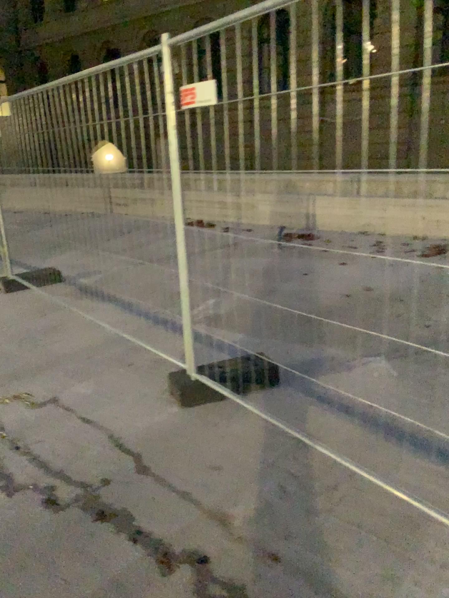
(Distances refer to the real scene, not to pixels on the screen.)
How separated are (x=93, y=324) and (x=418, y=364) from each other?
263 centimetres

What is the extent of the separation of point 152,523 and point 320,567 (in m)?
0.68

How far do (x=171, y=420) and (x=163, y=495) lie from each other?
0.63m

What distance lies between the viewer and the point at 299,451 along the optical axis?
2398mm

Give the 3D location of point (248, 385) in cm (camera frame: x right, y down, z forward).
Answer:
(13, 51, 267)

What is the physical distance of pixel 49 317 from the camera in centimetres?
453

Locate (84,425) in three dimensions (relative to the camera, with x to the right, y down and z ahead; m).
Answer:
(-0.78, 0.74, 2.74)

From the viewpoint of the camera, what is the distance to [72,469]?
7.75 feet

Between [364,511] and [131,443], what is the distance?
1.20 m

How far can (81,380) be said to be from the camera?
328 cm

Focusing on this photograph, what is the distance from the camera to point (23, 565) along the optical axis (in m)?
1.83

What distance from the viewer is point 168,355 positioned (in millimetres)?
3539

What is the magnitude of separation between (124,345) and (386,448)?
7.00 feet

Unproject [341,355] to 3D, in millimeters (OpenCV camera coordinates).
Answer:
(826, 439, 3445)

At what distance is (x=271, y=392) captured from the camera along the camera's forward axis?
2539 millimetres

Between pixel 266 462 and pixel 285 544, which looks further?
pixel 266 462

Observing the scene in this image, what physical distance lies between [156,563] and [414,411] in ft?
5.25

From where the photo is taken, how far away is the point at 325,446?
7.87 ft

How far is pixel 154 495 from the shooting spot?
2.16m
